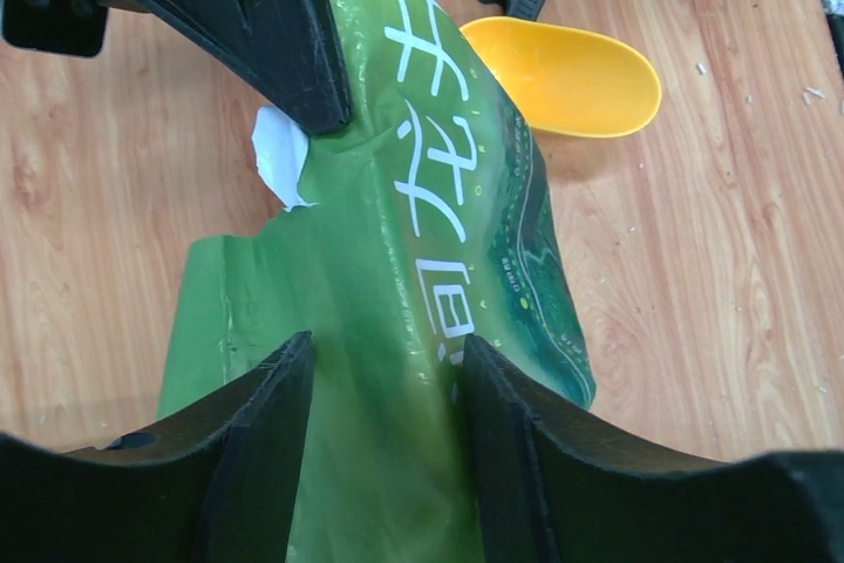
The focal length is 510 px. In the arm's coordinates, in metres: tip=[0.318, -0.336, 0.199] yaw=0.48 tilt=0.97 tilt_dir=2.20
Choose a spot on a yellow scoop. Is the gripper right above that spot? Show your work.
Yellow scoop: pixel (578, 81)
Spot straight below the gripper: (387, 345)
Offset right in the image ≈ 0.076 m
Offset up in the image ≈ 0.142 m
Image right, in the arm's axes = (cos(yaw), sin(yaw)) = (cos(0.48), sin(0.48)) = (0.887, 0.462)
Image up, in the arm's axes = (-sin(yaw), cos(yaw)) = (-0.462, 0.887)
Move = offset right · image right + offset up · image up = 0.076 · (0.887, 0.462) + 0.142 · (-0.462, 0.887) = (0.002, 0.161) m
Goal = tip + move = (0.318, -0.336) + (0.002, 0.161) = (0.320, -0.175) m
Distance to move = √(0.002² + 0.161²) = 0.161 m
Lined up (within 0.02 m)? 0.161 ≥ 0.02, so no
